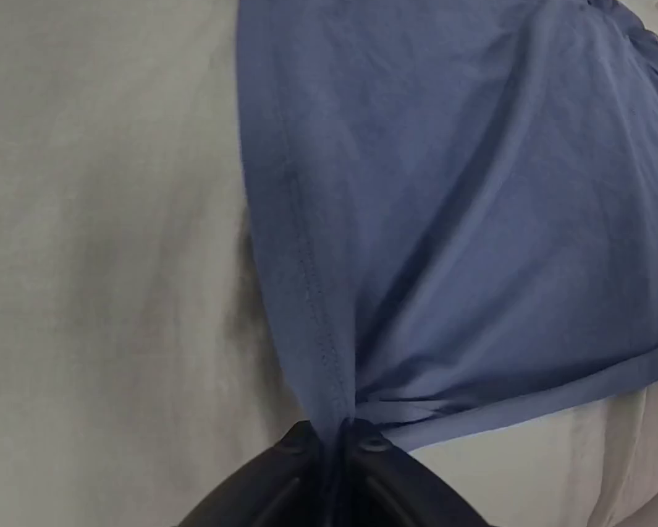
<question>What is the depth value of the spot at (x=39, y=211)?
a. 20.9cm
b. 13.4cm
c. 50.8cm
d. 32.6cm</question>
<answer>b</answer>
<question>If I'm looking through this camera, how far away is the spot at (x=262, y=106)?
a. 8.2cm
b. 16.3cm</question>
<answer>b</answer>
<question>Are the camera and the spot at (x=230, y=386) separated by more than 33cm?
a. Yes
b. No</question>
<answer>b</answer>
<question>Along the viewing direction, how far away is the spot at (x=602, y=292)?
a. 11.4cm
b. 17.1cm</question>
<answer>b</answer>
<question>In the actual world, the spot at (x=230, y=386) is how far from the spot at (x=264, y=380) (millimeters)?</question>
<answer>14mm.</answer>
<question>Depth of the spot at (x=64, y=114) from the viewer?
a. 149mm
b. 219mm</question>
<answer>a</answer>
